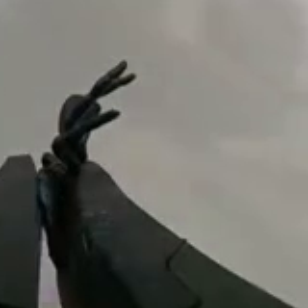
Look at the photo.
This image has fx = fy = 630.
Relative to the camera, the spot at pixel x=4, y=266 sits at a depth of 6.9 cm.
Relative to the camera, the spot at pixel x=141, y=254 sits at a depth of 7.6 cm.
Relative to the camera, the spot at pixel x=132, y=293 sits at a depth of 7.0 cm.
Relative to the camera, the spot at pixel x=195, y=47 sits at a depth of 15.1 cm.
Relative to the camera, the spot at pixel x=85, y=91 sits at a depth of 15.1 cm.
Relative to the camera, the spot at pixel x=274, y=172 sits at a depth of 16.5 cm.
